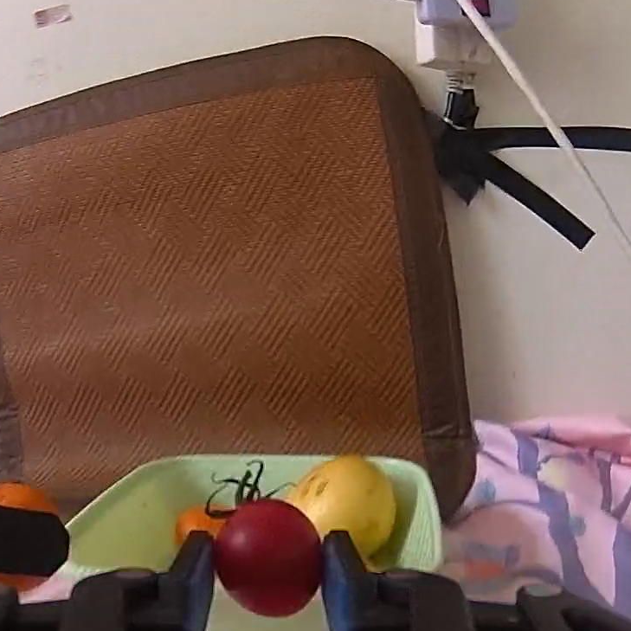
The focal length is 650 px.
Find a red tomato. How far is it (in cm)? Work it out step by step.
Position in the image: (267, 550)
Edge pixels: (267, 499), (267, 616)
Size in the image = 616 - 499 = 117 px
Real size ~ 2.5 cm
Depth = focal length * real size / size in the image = 650 * 2.5 / 117 = 13.9 cm
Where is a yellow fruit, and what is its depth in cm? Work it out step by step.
Position in the image: (344, 492)
Edge pixels: (315, 467), (388, 540)
Size in the image = sqrt((388 - 315)**2 + (540 - 467)**2) = 103 px
Real size ~ 5.6 cm
Depth = focal length * real size / size in the image = 650 * 5.6 / 103 = 35.3 cm
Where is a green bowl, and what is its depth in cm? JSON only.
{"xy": [123, 527], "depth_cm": 34.1}
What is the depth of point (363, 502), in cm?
32.8
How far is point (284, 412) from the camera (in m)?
0.466
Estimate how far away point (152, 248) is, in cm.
46.0
